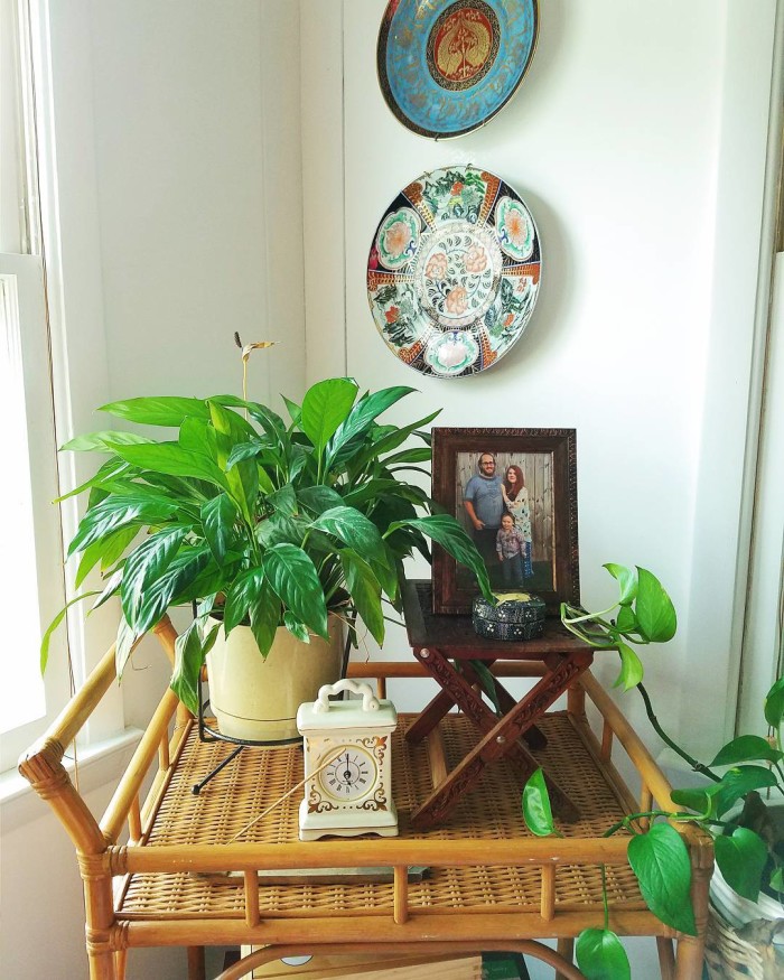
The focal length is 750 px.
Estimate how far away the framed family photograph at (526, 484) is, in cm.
100.0
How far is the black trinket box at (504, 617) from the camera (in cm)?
88.5
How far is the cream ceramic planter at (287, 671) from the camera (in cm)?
94.1
